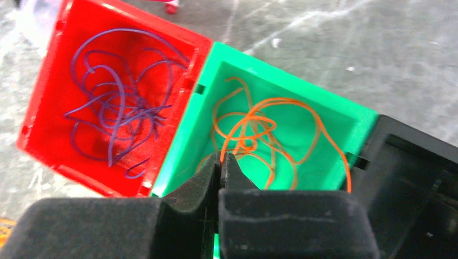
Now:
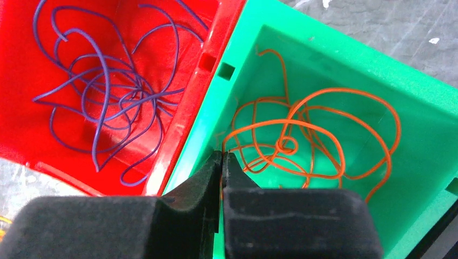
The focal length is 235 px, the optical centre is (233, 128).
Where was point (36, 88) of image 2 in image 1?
[67, 106]
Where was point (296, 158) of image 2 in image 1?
[262, 158]
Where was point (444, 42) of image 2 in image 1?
[357, 69]
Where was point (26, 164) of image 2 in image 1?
[51, 167]
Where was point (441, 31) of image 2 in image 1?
[353, 62]
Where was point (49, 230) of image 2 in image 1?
on the gripper
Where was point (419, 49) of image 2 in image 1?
[341, 75]
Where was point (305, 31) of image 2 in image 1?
[246, 63]
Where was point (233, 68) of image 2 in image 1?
[204, 86]
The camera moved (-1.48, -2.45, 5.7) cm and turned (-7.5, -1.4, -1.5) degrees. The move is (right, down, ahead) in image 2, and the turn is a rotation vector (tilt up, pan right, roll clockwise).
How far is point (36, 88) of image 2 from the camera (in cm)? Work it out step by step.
Match in image 1: (67, 106)
Lens distortion: small
With the camera's turn undone = (67, 106) rotated by (7.5, 1.4, 1.5) degrees = (73, 71)
Disparity in x = 73 - 36 = 37 px
Pixels from centre = 73 - 233 = -160 px
Depth = (focal length * move right - pixels from centre * move ahead) / disparity = (235 * (-1.48) - (-160) * 5.7) / 37 = (-347.8 - (-912)) / 37 = 564.2 / 37 = 15.2 cm
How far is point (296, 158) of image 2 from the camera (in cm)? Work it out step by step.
Match in image 1: (262, 158)
Lens distortion: small
With the camera's turn undone = (262, 158) rotated by (7.5, 1.4, 1.5) degrees = (267, 128)
Disparity in y = 128 - 158 = -30 px
Pixels from centre = 128 - 128 = 0 px
Depth = (focal length * move down - pixels from centre * move ahead) / disparity = (235 * (-2.45) - 0 * 5.7) / (-30) = (-575.75 - 0) / (-30) = -575.75 / (-30) = 19.2 cm
